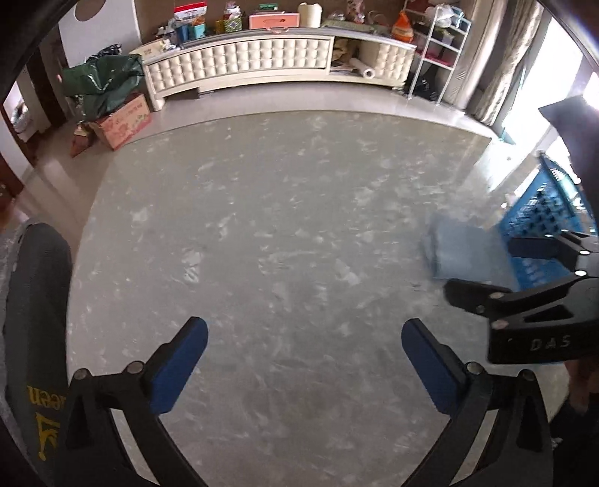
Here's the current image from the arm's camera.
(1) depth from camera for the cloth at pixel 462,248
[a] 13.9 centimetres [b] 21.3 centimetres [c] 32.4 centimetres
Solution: [b] 21.3 centimetres
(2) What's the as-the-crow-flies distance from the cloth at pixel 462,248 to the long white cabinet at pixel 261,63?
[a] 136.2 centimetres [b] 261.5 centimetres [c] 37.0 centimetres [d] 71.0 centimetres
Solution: [a] 136.2 centimetres
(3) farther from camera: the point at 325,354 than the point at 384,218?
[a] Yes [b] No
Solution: [b] No
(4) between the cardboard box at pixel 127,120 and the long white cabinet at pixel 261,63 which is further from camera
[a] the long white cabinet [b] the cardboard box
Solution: [a] the long white cabinet
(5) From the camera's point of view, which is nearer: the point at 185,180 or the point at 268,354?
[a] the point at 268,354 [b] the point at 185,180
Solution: [a] the point at 268,354
